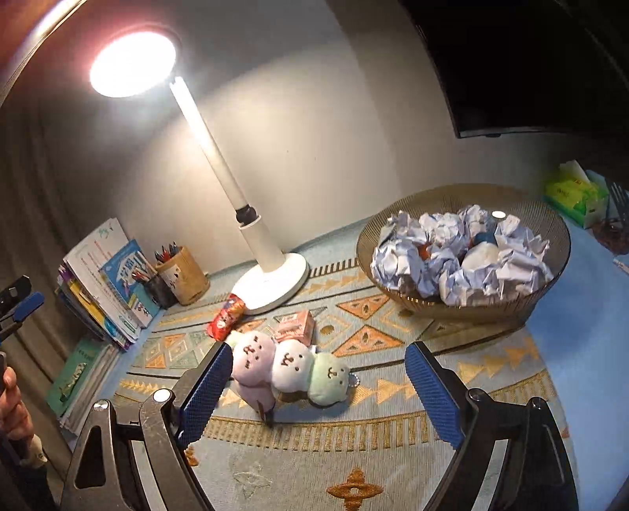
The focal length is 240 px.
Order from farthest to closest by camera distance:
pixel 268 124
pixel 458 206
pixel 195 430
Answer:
pixel 268 124, pixel 458 206, pixel 195 430

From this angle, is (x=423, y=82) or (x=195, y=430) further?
(x=423, y=82)

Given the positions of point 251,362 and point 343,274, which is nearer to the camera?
point 251,362

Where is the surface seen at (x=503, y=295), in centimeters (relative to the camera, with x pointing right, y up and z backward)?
(16.4, -1.4, -16.7)

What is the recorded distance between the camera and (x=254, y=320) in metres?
0.377

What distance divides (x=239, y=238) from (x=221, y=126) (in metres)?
0.245

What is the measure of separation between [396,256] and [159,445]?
0.782 ft

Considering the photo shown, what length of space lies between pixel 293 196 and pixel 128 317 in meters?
0.538

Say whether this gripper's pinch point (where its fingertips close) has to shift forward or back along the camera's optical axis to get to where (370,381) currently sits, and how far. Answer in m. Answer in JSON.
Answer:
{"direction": "forward", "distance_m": 0.090}

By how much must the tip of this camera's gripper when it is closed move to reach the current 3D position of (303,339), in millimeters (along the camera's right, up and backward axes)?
(-17, -32, -139)

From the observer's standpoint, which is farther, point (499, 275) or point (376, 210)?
point (376, 210)

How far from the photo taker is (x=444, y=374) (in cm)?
8.0

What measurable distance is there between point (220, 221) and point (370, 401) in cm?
45.8

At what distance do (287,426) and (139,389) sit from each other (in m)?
0.336

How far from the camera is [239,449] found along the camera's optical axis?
0.200 m

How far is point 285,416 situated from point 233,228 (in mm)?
405

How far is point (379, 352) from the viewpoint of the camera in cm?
24.3

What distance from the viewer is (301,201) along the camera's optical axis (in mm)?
445

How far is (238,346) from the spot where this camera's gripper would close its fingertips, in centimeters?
11.5

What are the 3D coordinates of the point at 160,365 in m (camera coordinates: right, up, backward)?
(-0.301, -0.165, -0.373)

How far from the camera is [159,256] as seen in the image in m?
0.486

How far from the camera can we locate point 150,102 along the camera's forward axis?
0.325 metres

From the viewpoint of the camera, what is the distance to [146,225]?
51.7 centimetres

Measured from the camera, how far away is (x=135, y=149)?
0.394m

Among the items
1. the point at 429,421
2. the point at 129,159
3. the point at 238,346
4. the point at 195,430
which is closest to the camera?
the point at 195,430

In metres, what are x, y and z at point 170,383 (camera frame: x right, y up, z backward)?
(-0.243, -0.173, -0.322)

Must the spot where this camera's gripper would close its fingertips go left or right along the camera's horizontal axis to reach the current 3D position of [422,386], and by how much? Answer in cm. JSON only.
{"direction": "right", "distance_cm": 4.5}
